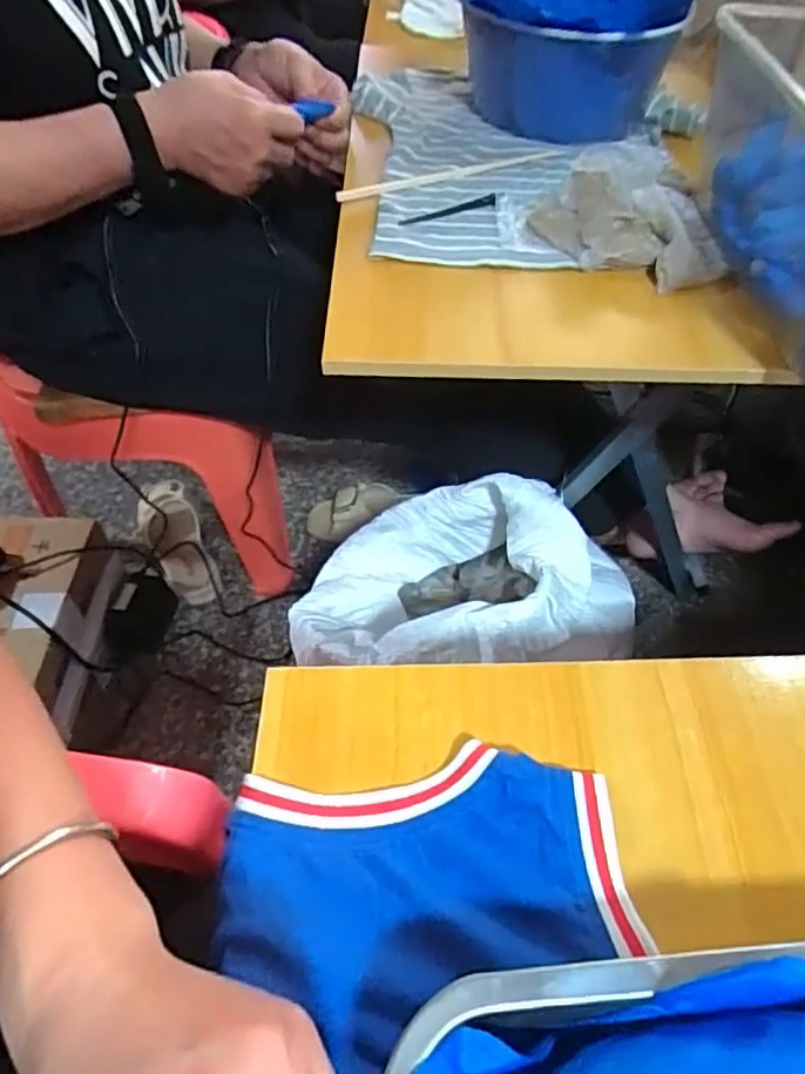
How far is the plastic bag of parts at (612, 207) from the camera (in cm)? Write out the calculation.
Edges: (499, 204), (727, 272)
True span ≈ 19.7 cm
Span in pixels = √((727 - 499)² + (272 - 204)²) = 238 px
Focal length ≈ 680 px
Depth = focal length × true span / span in pixels = 680 × 19.7 / 238 = 56.3 cm
